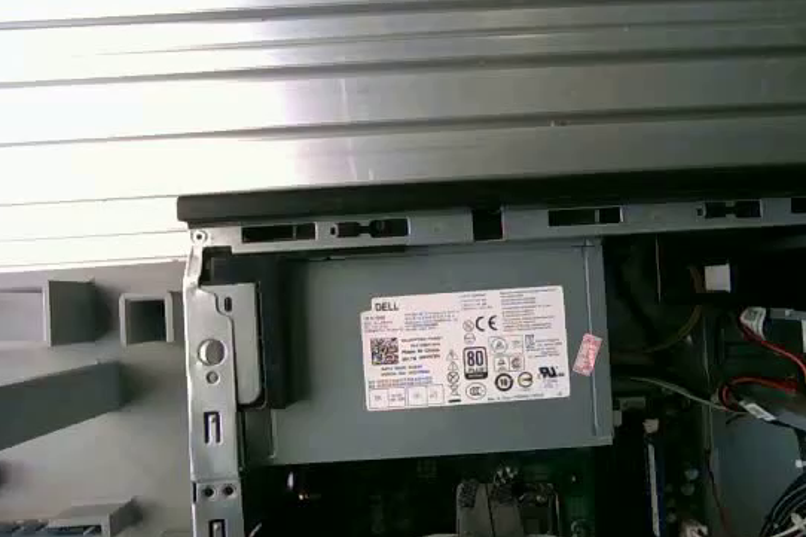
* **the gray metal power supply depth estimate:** 0.223 meters
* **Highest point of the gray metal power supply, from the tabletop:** 0.154 meters
